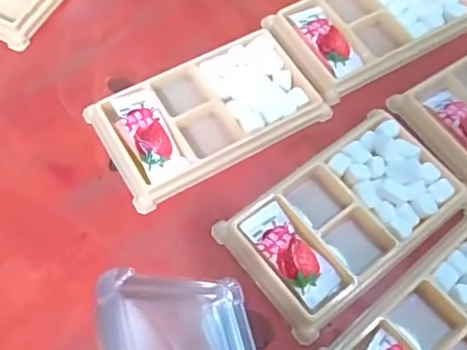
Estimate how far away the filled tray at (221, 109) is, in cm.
33.2
